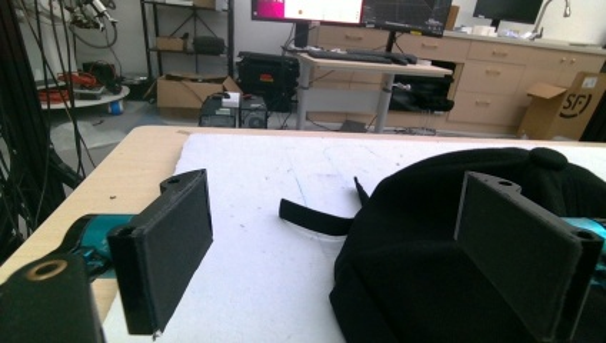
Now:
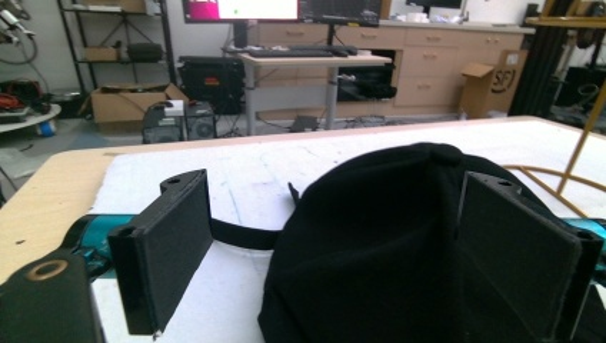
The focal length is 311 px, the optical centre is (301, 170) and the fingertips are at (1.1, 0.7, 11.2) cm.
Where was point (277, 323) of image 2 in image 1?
[356, 299]
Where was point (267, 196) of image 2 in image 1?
[332, 187]
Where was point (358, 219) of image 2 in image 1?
[437, 215]
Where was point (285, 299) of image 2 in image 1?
[365, 278]
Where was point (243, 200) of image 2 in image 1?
[309, 188]
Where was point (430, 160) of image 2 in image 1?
[530, 162]
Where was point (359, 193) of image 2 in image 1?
[442, 190]
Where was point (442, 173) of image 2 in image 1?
[544, 176]
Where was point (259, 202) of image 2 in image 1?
[324, 191]
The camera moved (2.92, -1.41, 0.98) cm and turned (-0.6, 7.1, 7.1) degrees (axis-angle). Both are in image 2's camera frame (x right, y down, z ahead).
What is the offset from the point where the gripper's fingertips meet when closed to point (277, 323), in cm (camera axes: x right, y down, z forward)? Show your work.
Match in image 1: (356, 299)
Lens distortion: small
Corrected for the turn = (356, 299) rotated by (0.6, -7.1, -7.1) degrees = (332, 288)
Shift in x = 332 − 277 = 55 px
Pixels from centre = 332 − 301 = 31 px
Depth = (focal length × move right − pixels from centre × move ahead) ÷ shift = (311 × 2.92 − 31 × 0.98) ÷ 55 = (908.12 − 30.38) ÷ 55 = 877.74 ÷ 55 = 16.0 cm
Right of the camera = (x − centre x) × depth ÷ focal length = (277 − 301) × 16.0 ÷ 311 = -1.2 cm
Down from the camera = (y − centre y) × depth ÷ focal length = (323 − 170) × 16.0 ÷ 311 = 7.9 cm
From the fingertips = (right, down, depth) − fingertips = (-1.2, 7.9, 16.0) − (1.1, 0.7, 11.2) = (-2.3, 7.2, 4.8) cm
If I closed now, would that point be between the fingertips? no
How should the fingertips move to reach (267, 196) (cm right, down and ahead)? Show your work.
Match in image 1: (332, 187)
Lens distortion: small
Corrected for the turn = (332, 187) rotated by (0.6, -7.1, -7.1) degrees = (295, 182)
Shift in x = 295 − 267 = 28 px
Pixels from centre = 295 − 301 = -6 px
Depth = (focal length × move right − pixels from centre × move ahead) ÷ shift = (311 × 2.92 − (-6) × 0.98) ÷ 28 = (908.12 − (-5.88)) ÷ 28 = 914 ÷ 28 = 32.6 cm
Right of the camera = (x − centre x) × depth ÷ focal length = (267 − 301) × 32.6 ÷ 311 = -3.6 cm
Down from the camera = (y − centre y) × depth ÷ focal length = (196 − 170) × 32.6 ÷ 311 = 2.7 cm
From the fingertips = (right, down, depth) − fingertips = (-3.6, 2.7, 32.6) − (1.1, 0.7, 11.2) = (-4.7, 2.0, 21.4) cm
If I closed now, would that point be between the fingertips? no
